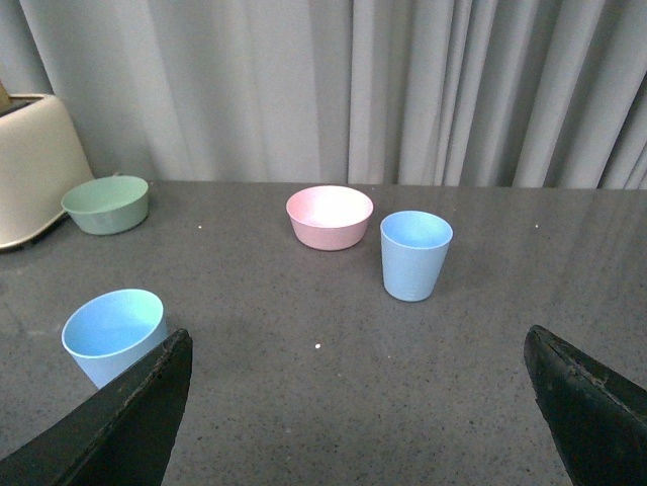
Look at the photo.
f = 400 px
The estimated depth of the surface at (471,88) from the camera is 61 centimetres.
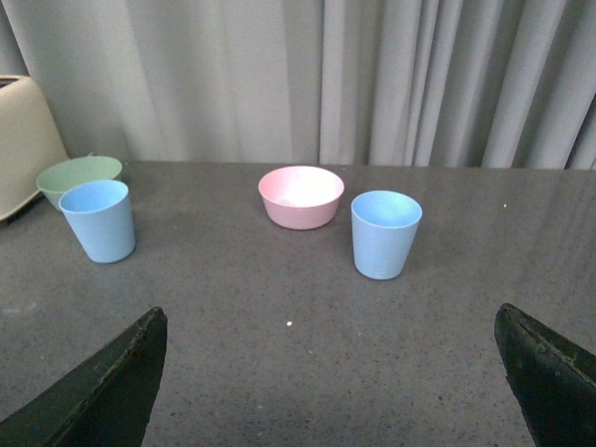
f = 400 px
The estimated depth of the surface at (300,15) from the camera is 61 centimetres.
